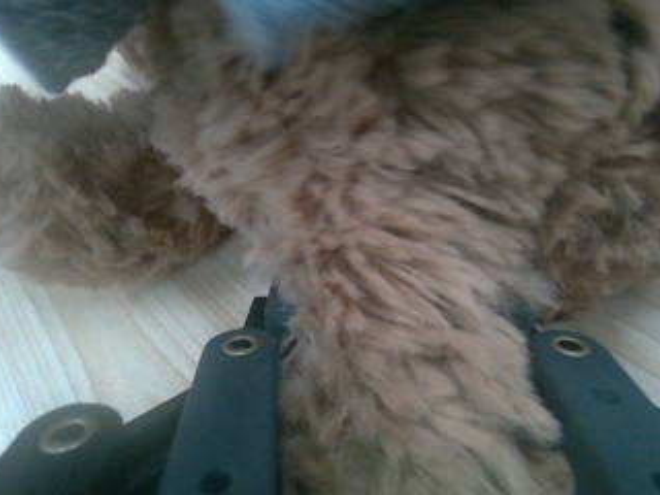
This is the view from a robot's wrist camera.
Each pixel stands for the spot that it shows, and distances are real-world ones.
The estimated distance from pixel x=337, y=87 to pixel x=19, y=394 is 13 cm.
The estimated distance from pixel x=199, y=427 to pixel x=615, y=209 is 8 cm.
The estimated distance from pixel x=427, y=199 to pixel x=500, y=430 is 4 cm.
In camera coordinates, pixel x=199, y=427 has a depth of 6 cm.
From the lens, pixel x=615, y=209 is about 8 cm away.
